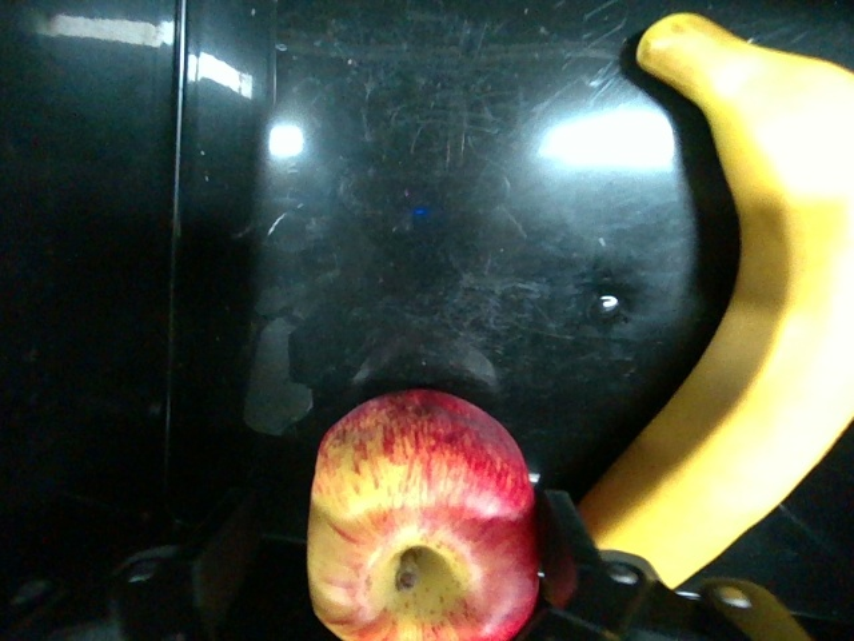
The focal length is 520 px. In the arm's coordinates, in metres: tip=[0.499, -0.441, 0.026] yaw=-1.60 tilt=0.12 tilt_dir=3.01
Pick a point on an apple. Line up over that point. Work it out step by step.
Apple: at (423, 514)
Spot straight below the gripper: (398, 522)
Gap right in the picture: about 0.009 m
Gap up in the picture: about 0.025 m
Picture right, in the arm's axes = (cos(yaw), sin(yaw)) = (cos(-1.60), sin(-1.60)) = (-0.029, -1.000)
Picture up, in the arm's axes = (-sin(yaw), cos(yaw)) = (1.000, -0.029)
Move = gap right * picture right + gap up * picture up = 0.009 * (-0.029, -1.000) + 0.025 * (1.000, -0.029) = (0.025, -0.010) m
Target = tip + move = (0.499, -0.441) + (0.025, -0.010) = (0.524, -0.451) m
Distance to move = sqrt(0.025^2 + (-0.010)^2) = 0.027 m
Lined up before moving (within 0.02 m)? 0.027 >= 0.02, so no
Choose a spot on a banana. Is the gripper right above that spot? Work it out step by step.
Banana: at (747, 374)
Spot straight below the gripper: (398, 522)
Gap right in the picture: about 0.104 m
Gap up in the picture: about 0.048 m
Picture right, in the arm's axes = (cos(yaw), sin(yaw)) = (cos(-1.60), sin(-1.60)) = (-0.029, -1.000)
Picture up, in the arm's axes = (-sin(yaw), cos(yaw)) = (1.000, -0.029)
Move = gap right * picture right + gap up * picture up = 0.104 * (-0.029, -1.000) + 0.048 * (1.000, -0.029) = (0.045, -0.105) m
Target = tip + move = (0.499, -0.441) + (0.045, -0.105) = (0.544, -0.546) m
Distance to move = sqrt(0.045^2 + (-0.105)^2) = 0.114 m
Lined up (within 0.02 m)? 0.114 >= 0.02, so no
